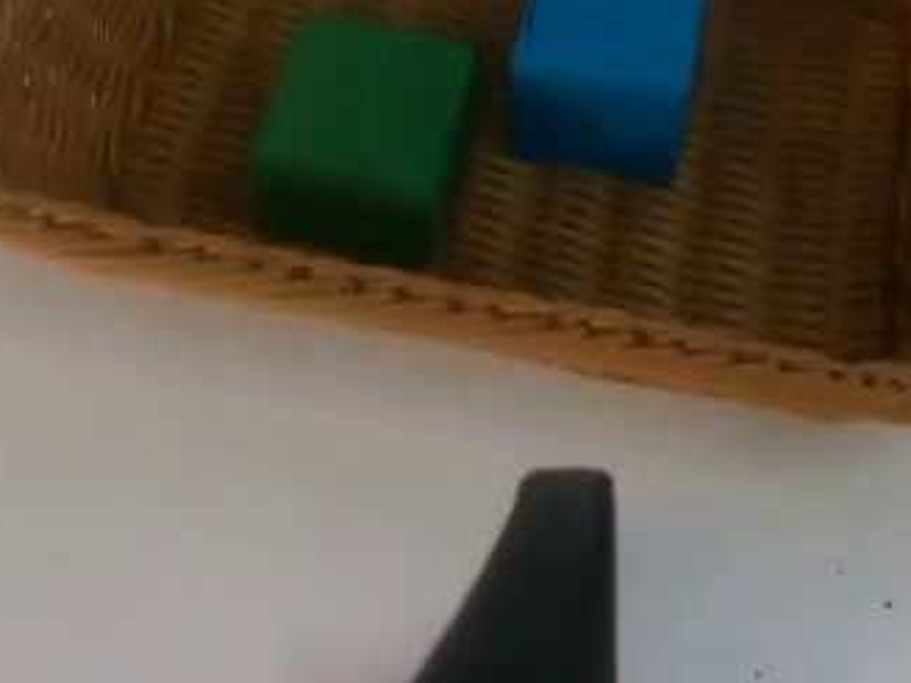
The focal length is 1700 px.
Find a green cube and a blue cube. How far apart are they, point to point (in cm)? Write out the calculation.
Green cube: at (362, 142), depth: about 44.4 cm
Blue cube: at (609, 45), depth: about 46.3 cm
Gap across the image: about 7.0 cm
Depth gap = 46.3 - 44.4 = 1.9 cm
Distance = sqrt(gap across the image^2 + depth gap^2) = sqrt(7.0^2 + 1.9^2) = 7.3 cm
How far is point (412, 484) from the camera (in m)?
0.46
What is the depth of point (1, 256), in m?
0.49
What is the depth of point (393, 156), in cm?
44.2
